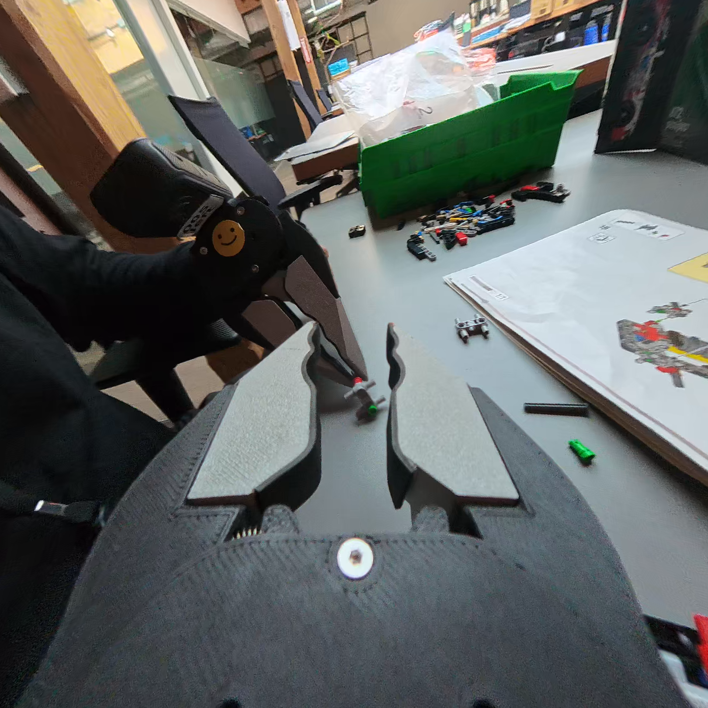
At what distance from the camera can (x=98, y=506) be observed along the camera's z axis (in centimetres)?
21.5

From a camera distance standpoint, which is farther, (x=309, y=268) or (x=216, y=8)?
(x=216, y=8)

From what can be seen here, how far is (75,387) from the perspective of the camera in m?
0.259

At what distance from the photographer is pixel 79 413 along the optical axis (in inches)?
9.88

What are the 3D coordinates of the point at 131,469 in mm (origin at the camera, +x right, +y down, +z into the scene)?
(-192, 100, 256)

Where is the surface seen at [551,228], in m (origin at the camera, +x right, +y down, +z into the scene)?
(0.214, -0.137, 0.323)

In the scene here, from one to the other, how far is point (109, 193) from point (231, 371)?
1.019 m

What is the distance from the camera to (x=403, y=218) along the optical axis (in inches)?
18.33

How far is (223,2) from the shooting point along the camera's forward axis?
4805 millimetres

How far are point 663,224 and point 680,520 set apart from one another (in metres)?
0.277

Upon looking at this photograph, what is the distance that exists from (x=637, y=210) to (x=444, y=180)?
23.9cm

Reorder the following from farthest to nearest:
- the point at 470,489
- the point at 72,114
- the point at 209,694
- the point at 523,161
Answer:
the point at 72,114 > the point at 523,161 > the point at 470,489 > the point at 209,694

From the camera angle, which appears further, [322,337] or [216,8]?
[216,8]

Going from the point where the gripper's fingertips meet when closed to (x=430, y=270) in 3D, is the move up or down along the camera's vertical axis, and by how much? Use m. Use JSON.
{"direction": "up", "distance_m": 0.080}

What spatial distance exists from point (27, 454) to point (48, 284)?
198 millimetres

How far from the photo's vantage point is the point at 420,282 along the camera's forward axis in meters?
0.321

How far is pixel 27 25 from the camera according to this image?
527mm

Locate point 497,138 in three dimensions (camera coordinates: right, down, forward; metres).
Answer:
(0.197, -0.297, 0.409)

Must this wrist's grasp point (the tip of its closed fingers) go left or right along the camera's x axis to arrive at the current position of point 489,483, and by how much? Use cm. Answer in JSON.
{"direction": "right", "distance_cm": 3.0}

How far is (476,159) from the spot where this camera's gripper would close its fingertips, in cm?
42.0

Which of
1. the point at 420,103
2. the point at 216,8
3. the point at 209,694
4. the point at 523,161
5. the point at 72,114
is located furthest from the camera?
the point at 216,8

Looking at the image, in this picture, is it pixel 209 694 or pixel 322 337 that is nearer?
pixel 209 694

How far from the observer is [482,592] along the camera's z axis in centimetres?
4.6

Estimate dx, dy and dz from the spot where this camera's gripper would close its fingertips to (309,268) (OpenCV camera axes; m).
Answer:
(-0.031, -0.047, 0.059)

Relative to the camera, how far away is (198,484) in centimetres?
6.5

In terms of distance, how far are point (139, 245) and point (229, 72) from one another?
20.429 feet

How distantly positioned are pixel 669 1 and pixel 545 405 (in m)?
0.477
